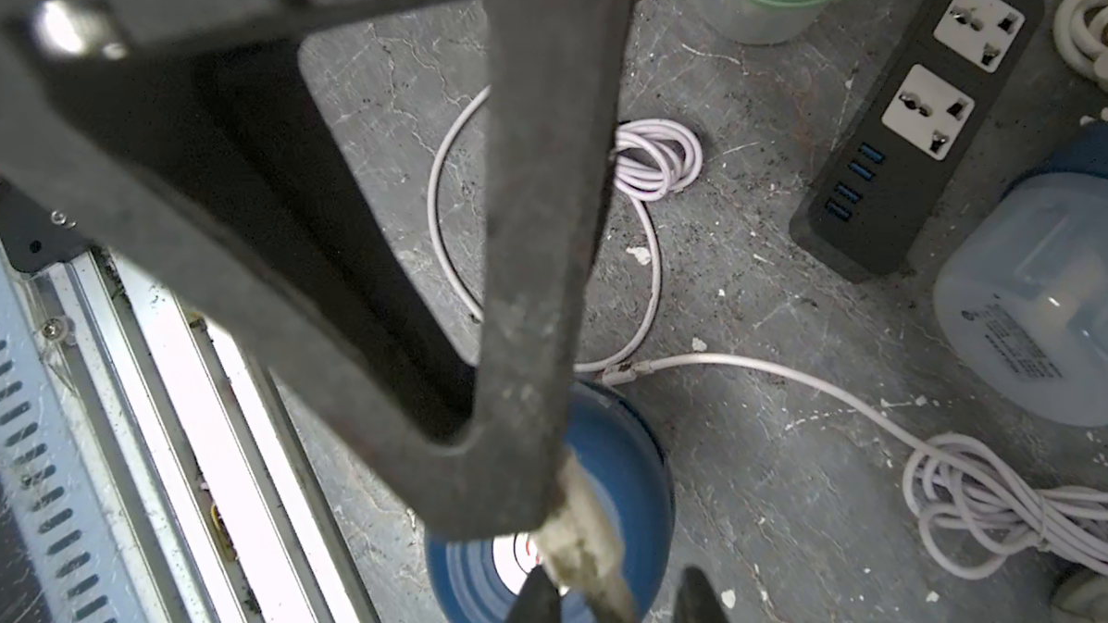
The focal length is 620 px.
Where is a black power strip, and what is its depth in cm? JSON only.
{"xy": [881, 181], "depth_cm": 29.6}
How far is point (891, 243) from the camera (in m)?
0.291
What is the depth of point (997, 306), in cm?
24.5
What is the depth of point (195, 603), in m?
0.298
